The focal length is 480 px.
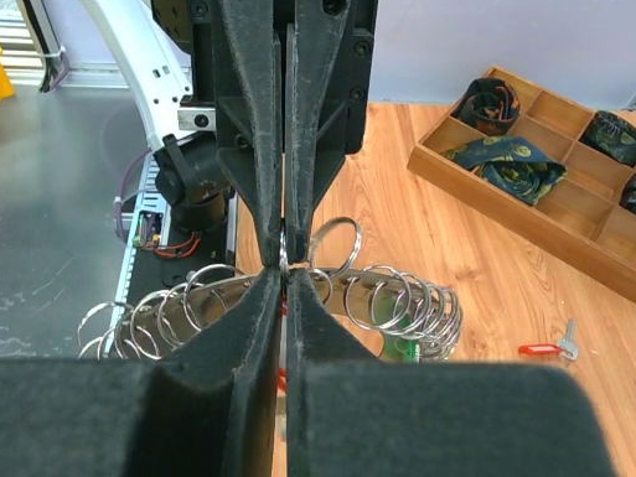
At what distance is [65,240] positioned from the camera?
57.0 cm

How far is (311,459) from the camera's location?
0.100 feet

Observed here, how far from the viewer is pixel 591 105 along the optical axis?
2.928 ft

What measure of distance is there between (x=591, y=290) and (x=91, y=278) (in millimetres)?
605

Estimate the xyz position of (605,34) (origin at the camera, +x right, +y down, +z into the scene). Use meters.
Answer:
(0.466, -0.332, 0.771)

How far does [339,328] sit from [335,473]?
6.6 cm

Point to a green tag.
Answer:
[403, 347]

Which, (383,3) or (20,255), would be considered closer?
(20,255)

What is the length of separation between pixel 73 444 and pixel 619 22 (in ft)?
3.107

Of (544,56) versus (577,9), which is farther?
(544,56)

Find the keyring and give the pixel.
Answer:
(409, 300)

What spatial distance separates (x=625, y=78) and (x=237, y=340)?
988 millimetres

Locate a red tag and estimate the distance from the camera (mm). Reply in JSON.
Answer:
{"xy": [548, 350], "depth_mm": 547}

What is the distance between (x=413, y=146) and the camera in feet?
2.178

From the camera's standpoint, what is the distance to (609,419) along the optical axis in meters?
0.519

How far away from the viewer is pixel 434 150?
0.704 metres

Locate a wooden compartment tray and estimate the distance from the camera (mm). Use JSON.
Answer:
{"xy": [608, 275], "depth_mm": 602}

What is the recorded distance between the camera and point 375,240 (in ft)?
2.031

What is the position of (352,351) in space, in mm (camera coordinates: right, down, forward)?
(6, 19, 85)

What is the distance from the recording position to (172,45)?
1.565 feet

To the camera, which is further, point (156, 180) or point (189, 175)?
point (156, 180)
